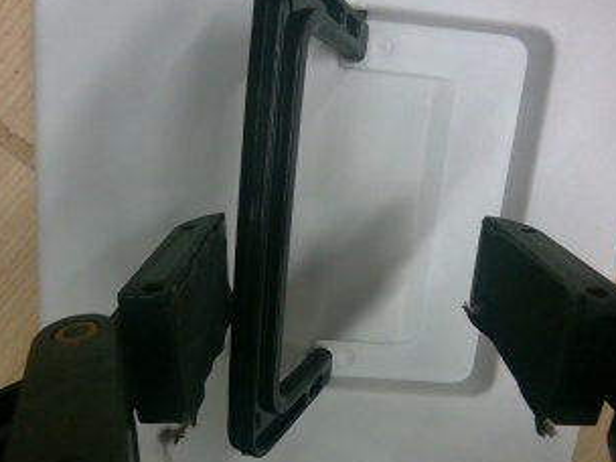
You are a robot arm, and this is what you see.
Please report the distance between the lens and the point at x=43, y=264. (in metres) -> It's roughly 0.143 m from the lens.
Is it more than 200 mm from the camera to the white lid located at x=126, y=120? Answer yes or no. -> No.
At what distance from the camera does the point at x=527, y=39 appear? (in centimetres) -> About 13.0 cm from the camera.
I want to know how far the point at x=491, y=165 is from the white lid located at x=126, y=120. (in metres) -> Estimated: 0.114 m.
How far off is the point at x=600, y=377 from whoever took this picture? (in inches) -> I'd say 2.8 in.
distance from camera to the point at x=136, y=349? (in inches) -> I'd say 2.8 in.
